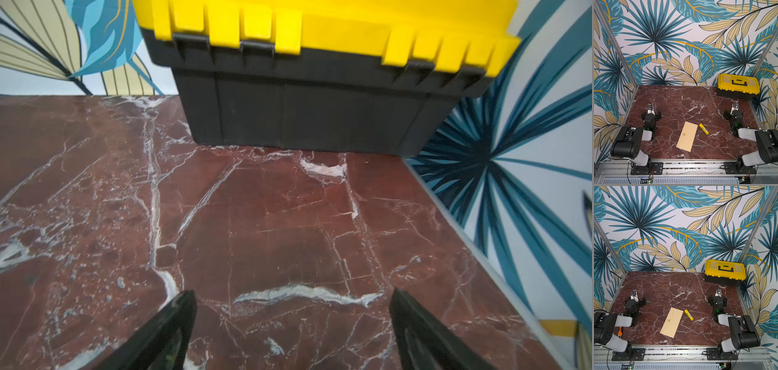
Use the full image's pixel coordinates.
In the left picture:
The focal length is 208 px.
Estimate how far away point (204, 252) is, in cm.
19.6
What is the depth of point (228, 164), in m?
0.271
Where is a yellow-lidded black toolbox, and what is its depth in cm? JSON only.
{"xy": [320, 105], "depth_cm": 24.3}
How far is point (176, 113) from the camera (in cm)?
32.6
